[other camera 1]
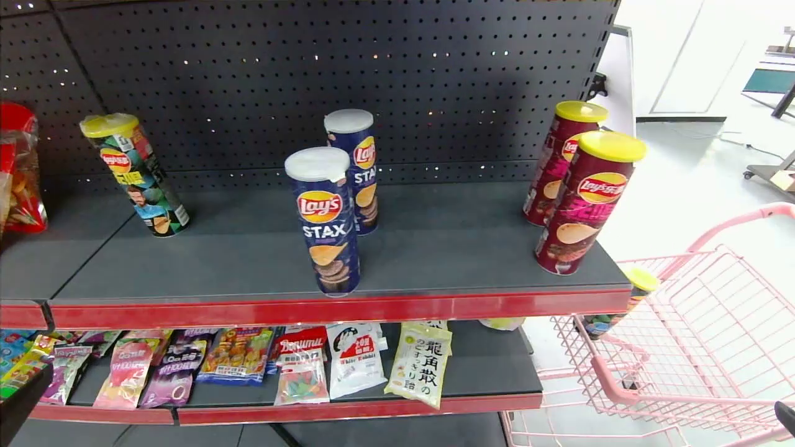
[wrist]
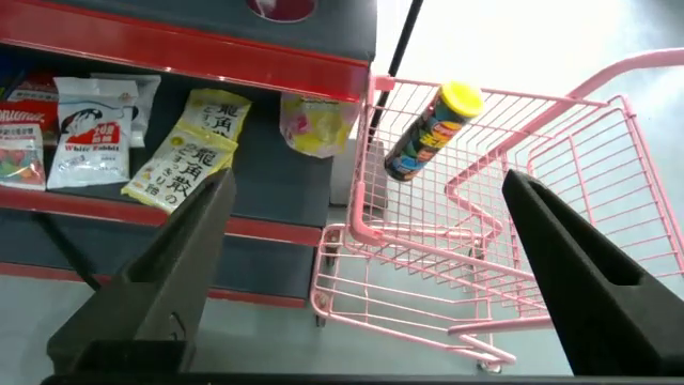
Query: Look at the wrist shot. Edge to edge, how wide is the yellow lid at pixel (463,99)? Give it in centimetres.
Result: 6.4 cm
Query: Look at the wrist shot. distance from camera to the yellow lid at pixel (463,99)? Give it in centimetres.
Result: 48.1 cm
